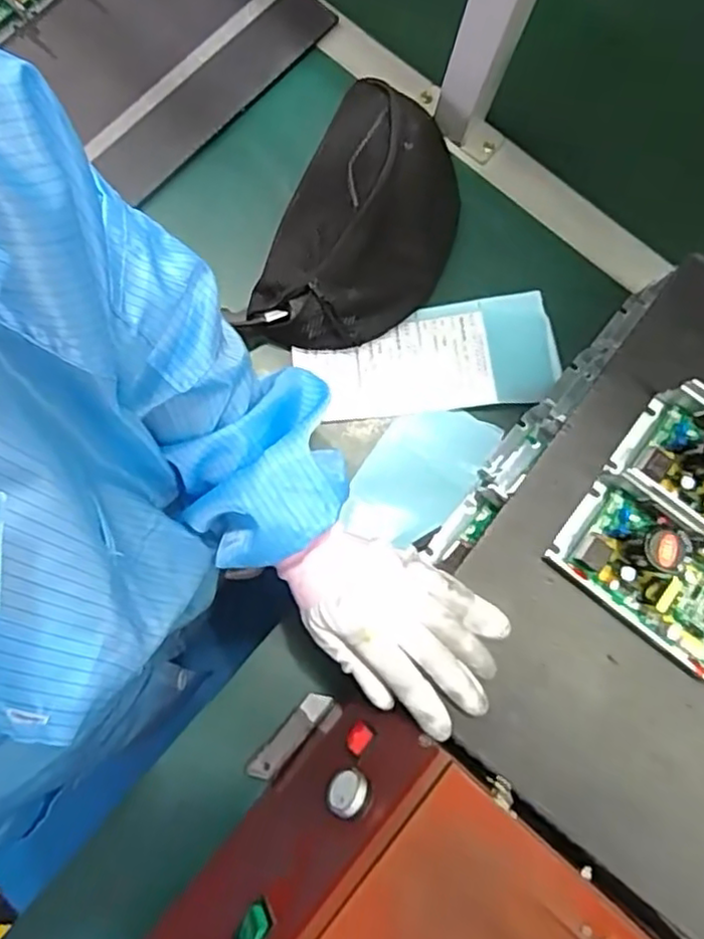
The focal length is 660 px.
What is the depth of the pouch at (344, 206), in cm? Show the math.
Endpoints: (385, 82), (252, 347)
Physical size ≈ 27.4 cm
Size in the image = √((385 − 252)² + (347 − 82)²) = 297 px
Depth = focal length × physical size / size in the image = 660 × 27.4 / 297 = 60.9 cm
